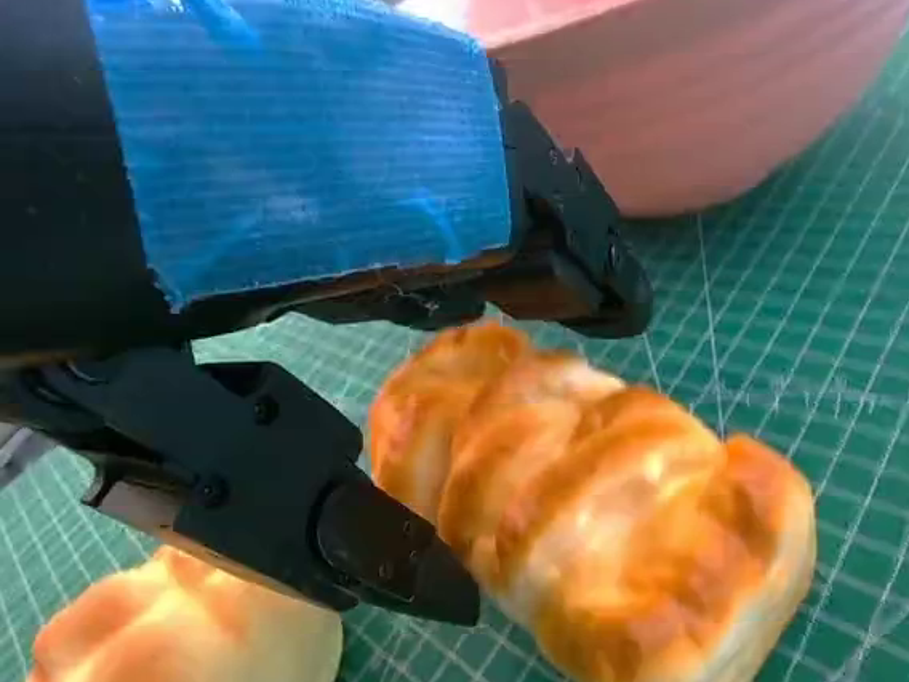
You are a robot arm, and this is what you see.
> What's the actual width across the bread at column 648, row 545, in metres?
0.054 metres or so.
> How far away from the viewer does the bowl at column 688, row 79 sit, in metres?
I'd estimate 0.162 metres.
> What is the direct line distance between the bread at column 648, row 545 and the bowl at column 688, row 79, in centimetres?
My estimate is 11.9 centimetres.
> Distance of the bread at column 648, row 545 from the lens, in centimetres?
It's roughly 11.1 centimetres from the lens.
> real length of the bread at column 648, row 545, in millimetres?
Probably 107 millimetres.
